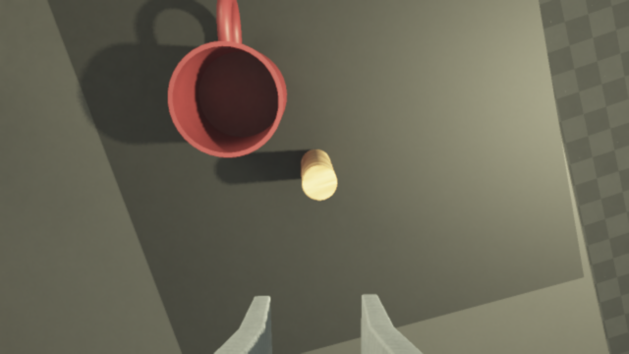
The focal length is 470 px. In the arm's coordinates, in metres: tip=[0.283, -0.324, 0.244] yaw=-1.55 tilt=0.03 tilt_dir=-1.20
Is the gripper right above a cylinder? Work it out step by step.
Cylinder: at (317, 175)
Spot straight below the gripper: (306, 181)
Error right in the image ≈ 0.008 m
Error up in the image ≈ 0.005 m
Image right, in the arm's axes = (cos(yaw), sin(yaw)) = (cos(-1.55), sin(-1.55)) = (0.021, -1.000)
Image up, in the arm's axes = (-sin(yaw), cos(yaw)) = (1.000, 0.021)
Move = error right × image right + error up × image up = 0.008 × (0.021, -1.000) + 0.005 × (1.000, 0.021) = (0.005, -0.008) m
New position = tip + move = (0.283, -0.324) + (0.005, -0.008) = (0.288, -0.332) m
Distance to move = √(0.005² + (-0.008)²) = 0.009 m
Lined up (within 0.02 m)? 0.009 < 0.02, so yes
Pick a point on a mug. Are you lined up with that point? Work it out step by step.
Mug: at (226, 92)
Spot straight below the gripper: (306, 181)
Error right in the image ≈ -0.065 m
Error up in the image ≈ 0.060 m
Image right, in the arm's axes = (cos(yaw), sin(yaw)) = (cos(-1.55), sin(-1.55)) = (0.021, -1.000)
Image up, in the arm's axes = (-sin(yaw), cos(yaw)) = (1.000, 0.021)
Move = error right × image right + error up × image up = -0.065 × (0.021, -1.000) + 0.060 × (1.000, 0.021) = (0.059, 0.066) m
New position = tip + move = (0.283, -0.324) + (0.059, 0.066) = (0.342, -0.258) m
Distance to move = √(0.059² + 0.066²) = 0.089 m
Lined up (within 0.02 m)? 0.089 ≥ 0.02, so no
